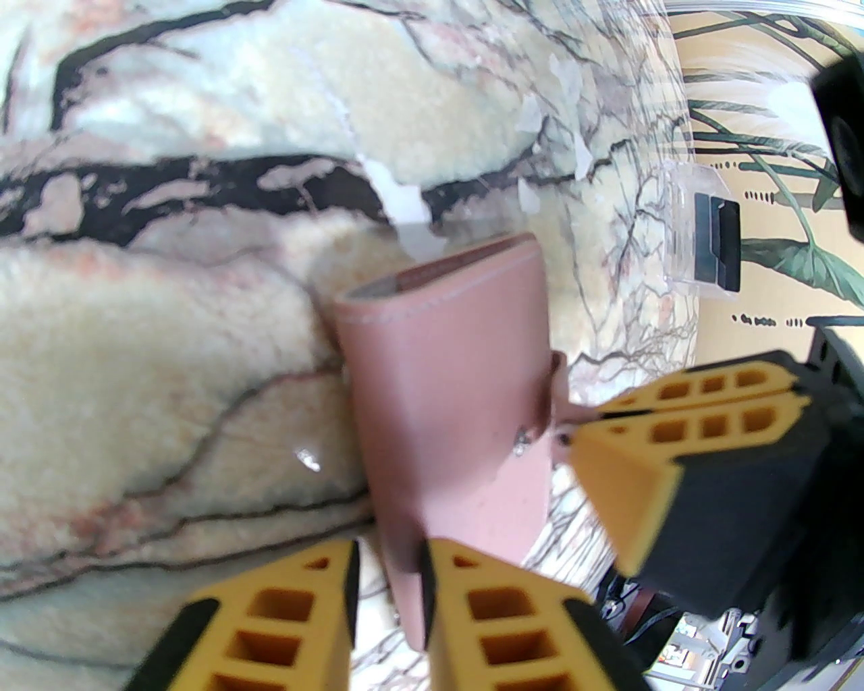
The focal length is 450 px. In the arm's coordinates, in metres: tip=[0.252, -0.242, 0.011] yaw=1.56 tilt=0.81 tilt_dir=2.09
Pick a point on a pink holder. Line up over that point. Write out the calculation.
Pink holder: at (445, 378)
Going straight down, the gripper lands at: (369, 540)
Error right in the picture ≈ 0.009 m
Error up in the picture ≈ 0.037 m
Picture right, in the arm's axes = (cos(yaw), sin(yaw)) = (cos(1.56), sin(1.56)) = (0.011, 1.000)
Picture up, in the arm's axes = (-sin(yaw), cos(yaw)) = (-1.000, 0.011)
Move = error right × picture right + error up × picture up = 0.009 × (0.011, 1.000) + 0.037 × (-1.000, 0.011) = (-0.037, 0.009) m
New position = tip + move = (0.252, -0.242) + (-0.037, 0.009) = (0.215, -0.233) m
Length of the move = √((-0.037)² + 0.009²) = 0.038 m
Lined up before the move (within 0.02 m)? 0.038 ≥ 0.02, so no
